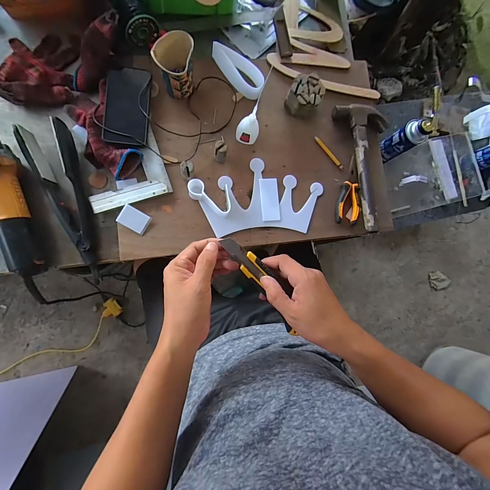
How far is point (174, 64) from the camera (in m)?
0.464
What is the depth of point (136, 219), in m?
0.495
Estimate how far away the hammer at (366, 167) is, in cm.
57.9
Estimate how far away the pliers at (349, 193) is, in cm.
57.4
